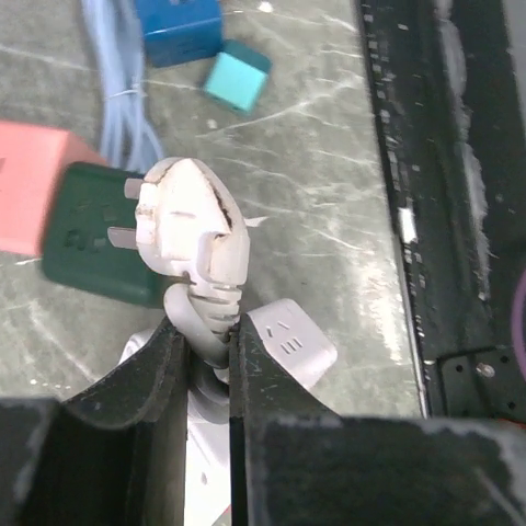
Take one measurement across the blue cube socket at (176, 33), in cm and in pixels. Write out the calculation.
Real span ~ 5.9 cm
Endpoints: (143, 33), (221, 33)
Apparent span = 221 - 143 = 78 px
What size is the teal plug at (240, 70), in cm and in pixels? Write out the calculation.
Real span ~ 4.7 cm
Endpoints: (224, 103), (251, 49)
Apparent span = sqrt((251 - 224)**2 + (103 - 49)**2) = 60 px
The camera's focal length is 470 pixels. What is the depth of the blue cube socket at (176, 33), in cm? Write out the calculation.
Depth = focal length * real span / apparent span = 470 * 5.9 / 78 = 35.6 cm
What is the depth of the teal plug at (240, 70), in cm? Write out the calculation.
Depth = focal length * real span / apparent span = 470 * 4.7 / 60 = 36.8 cm
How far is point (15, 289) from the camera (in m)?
0.40
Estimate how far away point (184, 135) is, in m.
0.40
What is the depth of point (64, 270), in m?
0.20
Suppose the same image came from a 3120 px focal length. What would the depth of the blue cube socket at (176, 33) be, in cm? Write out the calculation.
Depth = focal length * real span / apparent span = 3120 * 5.9 / 78 = 236.0 cm
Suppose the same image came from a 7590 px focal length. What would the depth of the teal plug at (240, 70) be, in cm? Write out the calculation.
Depth = focal length * real span / apparent span = 7590 * 4.7 / 60 = 594.5 cm
